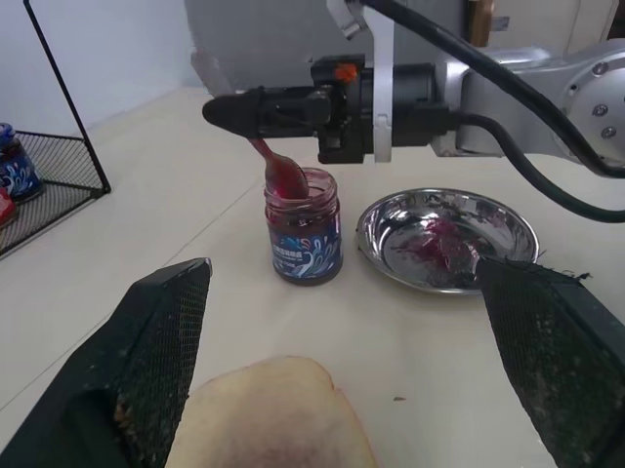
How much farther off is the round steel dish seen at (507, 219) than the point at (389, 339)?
6.1 cm.
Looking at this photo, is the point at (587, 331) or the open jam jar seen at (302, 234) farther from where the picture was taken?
The open jam jar seen at (302, 234).
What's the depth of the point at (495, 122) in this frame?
19.2 cm.
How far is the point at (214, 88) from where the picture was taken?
23.5 cm.
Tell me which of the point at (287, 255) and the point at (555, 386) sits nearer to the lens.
The point at (555, 386).
